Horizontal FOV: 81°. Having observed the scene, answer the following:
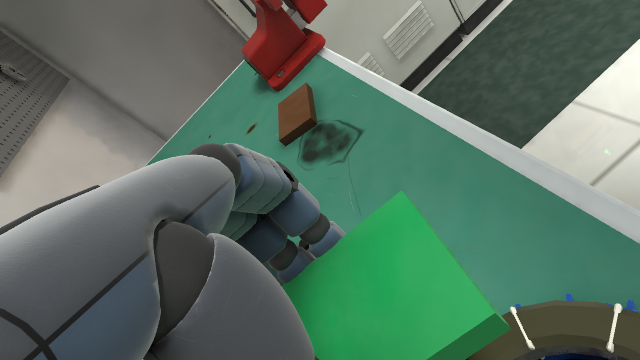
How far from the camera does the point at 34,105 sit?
47.80 inches

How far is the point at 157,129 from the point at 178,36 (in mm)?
473

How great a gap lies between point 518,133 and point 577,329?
125.4cm

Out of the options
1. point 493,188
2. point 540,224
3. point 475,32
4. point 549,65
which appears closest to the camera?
point 540,224

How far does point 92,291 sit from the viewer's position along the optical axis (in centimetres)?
5.2

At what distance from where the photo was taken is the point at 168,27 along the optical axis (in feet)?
5.651

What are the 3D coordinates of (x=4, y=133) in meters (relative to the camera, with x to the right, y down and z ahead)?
(-0.833, -0.123, 0.998)

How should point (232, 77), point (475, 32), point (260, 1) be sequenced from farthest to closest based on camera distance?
point (475, 32) → point (232, 77) → point (260, 1)

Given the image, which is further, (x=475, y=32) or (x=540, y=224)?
(x=475, y=32)

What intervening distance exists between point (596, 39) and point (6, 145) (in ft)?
5.874

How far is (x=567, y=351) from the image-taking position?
0.508 ft

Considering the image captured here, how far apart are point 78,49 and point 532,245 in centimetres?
192.7

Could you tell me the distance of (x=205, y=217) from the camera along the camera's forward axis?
8.6 centimetres

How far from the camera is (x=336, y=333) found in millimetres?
136

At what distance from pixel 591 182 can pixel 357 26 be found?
947 millimetres

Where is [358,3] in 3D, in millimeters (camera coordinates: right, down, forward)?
(144, -662, 1418)

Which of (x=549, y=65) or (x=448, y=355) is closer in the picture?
(x=448, y=355)

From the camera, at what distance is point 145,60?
175.3 cm

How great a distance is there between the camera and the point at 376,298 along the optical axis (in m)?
0.134

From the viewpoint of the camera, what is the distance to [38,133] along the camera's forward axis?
3.791 feet

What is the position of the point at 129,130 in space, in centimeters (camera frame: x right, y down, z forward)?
(-86.1, -22.4, 170.8)

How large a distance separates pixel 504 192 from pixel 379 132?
0.565ft

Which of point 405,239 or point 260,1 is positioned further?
point 260,1
